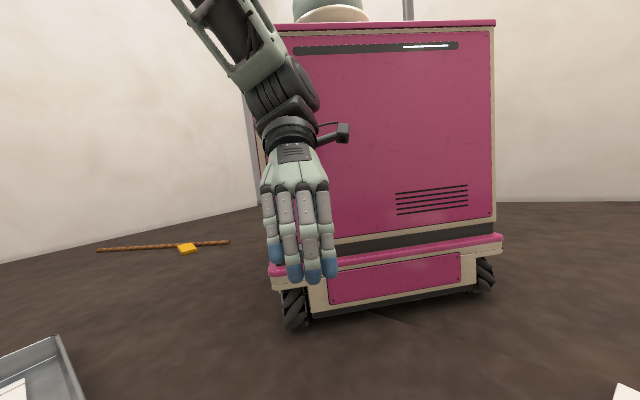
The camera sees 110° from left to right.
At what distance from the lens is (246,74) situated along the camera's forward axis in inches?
10.67

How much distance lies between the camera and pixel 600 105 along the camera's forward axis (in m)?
1.239

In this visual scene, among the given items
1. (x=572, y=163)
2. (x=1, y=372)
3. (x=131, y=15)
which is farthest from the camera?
(x=131, y=15)

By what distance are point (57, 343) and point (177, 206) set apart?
6.417ft

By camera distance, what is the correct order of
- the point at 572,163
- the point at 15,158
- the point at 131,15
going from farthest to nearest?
the point at 131,15
the point at 15,158
the point at 572,163

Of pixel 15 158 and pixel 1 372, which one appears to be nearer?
pixel 1 372

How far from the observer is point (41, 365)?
1.545 feet

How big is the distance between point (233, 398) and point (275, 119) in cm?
43.0

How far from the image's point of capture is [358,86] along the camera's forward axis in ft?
1.437

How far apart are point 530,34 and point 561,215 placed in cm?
110.2

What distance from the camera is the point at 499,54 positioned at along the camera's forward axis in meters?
1.449

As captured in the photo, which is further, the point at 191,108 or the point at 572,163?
the point at 191,108

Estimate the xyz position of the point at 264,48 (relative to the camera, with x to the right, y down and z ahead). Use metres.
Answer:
(-0.062, -0.170, 0.252)

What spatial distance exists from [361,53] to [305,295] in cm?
52.2

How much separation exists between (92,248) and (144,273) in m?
1.013

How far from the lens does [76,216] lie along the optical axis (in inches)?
65.87

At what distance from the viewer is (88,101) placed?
173.1 cm

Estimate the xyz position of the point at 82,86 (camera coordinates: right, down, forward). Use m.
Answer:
(-1.808, -0.864, 1.707)

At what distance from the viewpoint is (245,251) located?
1116mm

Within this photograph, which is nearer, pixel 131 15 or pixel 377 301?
pixel 377 301

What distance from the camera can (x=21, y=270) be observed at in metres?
1.223

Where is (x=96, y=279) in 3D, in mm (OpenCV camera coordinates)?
(-961, 342, 964)

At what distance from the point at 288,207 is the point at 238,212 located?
2517 mm
